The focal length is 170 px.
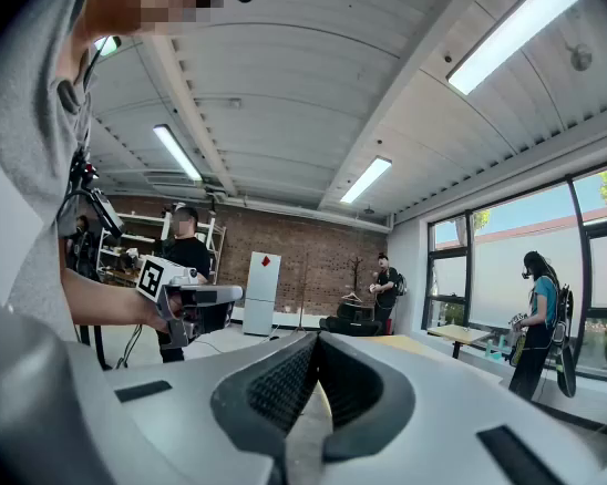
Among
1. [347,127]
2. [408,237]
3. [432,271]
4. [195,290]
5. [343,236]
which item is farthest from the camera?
[343,236]

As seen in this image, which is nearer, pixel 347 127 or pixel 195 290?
pixel 195 290

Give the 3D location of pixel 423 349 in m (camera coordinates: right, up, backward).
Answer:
(0.925, -0.833, -0.970)

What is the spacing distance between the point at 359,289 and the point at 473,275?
2.35m

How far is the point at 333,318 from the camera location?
4.538ft

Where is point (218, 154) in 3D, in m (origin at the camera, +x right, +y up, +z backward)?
(-1.356, 1.397, -2.401)

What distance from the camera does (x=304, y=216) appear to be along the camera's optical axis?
11.563 feet

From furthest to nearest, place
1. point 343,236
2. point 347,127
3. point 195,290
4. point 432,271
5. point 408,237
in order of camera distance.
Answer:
point 343,236
point 408,237
point 432,271
point 347,127
point 195,290

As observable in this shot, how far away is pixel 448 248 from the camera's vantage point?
2426mm

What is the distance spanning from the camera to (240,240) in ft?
11.59

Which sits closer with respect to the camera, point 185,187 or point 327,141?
point 327,141

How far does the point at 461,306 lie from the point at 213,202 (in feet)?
15.77

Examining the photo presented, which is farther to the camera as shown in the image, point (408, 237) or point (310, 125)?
point (408, 237)

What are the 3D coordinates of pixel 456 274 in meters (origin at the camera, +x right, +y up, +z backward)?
(2.598, -0.512, -2.160)

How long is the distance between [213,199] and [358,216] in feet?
10.59

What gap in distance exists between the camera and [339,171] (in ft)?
7.15

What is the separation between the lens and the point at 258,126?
5.976ft

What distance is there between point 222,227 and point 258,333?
2308mm

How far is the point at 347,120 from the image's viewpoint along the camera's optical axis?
1.54 metres

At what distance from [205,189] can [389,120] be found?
3.31m

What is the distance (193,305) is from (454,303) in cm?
345.0

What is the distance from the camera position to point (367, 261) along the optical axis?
3802mm

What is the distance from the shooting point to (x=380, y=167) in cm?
169.0
